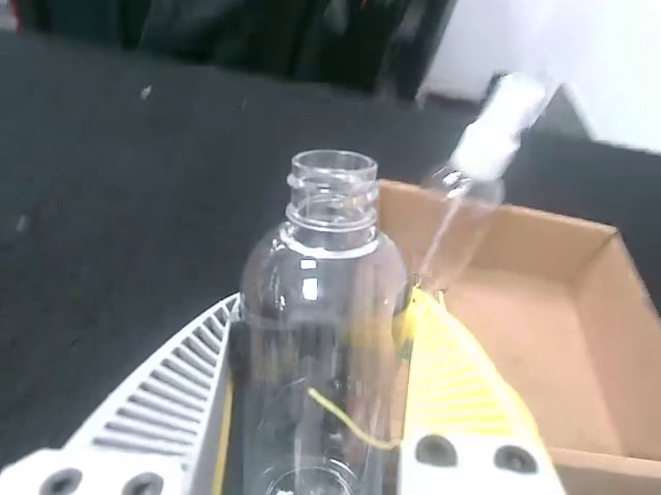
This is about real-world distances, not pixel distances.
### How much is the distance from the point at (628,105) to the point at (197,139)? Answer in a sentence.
The estimated distance from the point at (197,139) to the point at (628,105) is 119.7 centimetres.

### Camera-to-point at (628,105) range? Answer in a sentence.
From the viewpoint of this photo, the point at (628,105) is 118.4 centimetres away.

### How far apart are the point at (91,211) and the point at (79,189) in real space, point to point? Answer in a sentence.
The segment joining the point at (91,211) and the point at (79,189) has a length of 3.0 centimetres.

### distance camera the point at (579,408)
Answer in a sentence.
The point at (579,408) lies at roughly 27.5 centimetres from the camera.

